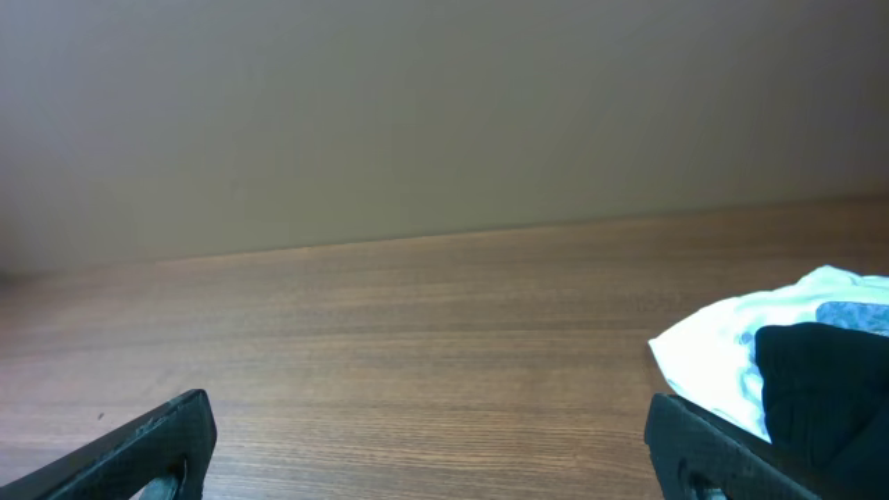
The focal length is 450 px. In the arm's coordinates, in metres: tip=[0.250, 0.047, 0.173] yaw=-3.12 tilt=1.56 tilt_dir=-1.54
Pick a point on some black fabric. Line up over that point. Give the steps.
Black fabric: pixel (823, 361)
Where the gripper would land: below the image
Error right in the image ≈ 0.217 m
Error up in the image ≈ 0.155 m
Image right, in the arm's axes = (cos(yaw), sin(yaw)) = (cos(-3.12), sin(-3.12)) = (-1.000, -0.022)
Image up, in the arm's axes = (-sin(yaw), cos(yaw)) = (0.022, -1.000)
Move = error right × image right + error up × image up = 0.217 × (-1.000, -0.022) + 0.155 × (0.022, -1.000) = (-0.214, -0.160) m
New position = tip + move = (0.250, 0.047) + (-0.214, -0.160) = (0.036, -0.113) m
Distance to move = √((-0.214)² + (-0.160)²) = 0.267 m
Lined up before moving (within 0.02 m)? 0.267 ≥ 0.02, so no
